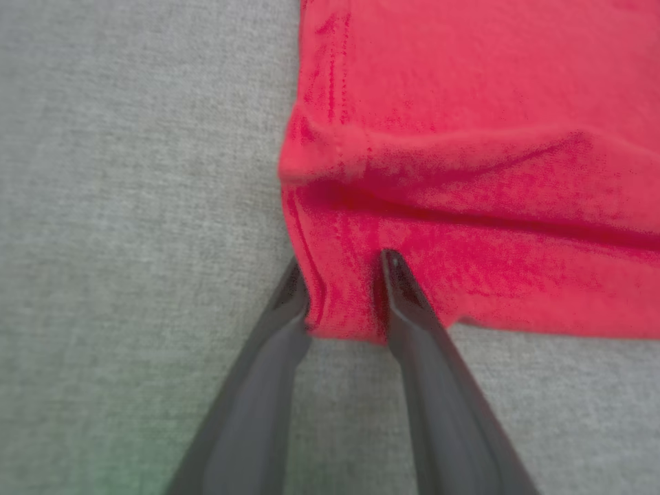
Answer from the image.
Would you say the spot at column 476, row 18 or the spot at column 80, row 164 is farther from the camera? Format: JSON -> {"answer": "spot at column 476, row 18"}
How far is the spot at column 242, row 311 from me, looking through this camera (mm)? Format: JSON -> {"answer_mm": 89}
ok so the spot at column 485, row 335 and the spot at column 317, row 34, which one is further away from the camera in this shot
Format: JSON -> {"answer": "spot at column 317, row 34"}
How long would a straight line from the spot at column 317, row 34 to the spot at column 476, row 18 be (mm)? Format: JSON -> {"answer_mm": 71}
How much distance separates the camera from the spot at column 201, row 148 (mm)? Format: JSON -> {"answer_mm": 103}
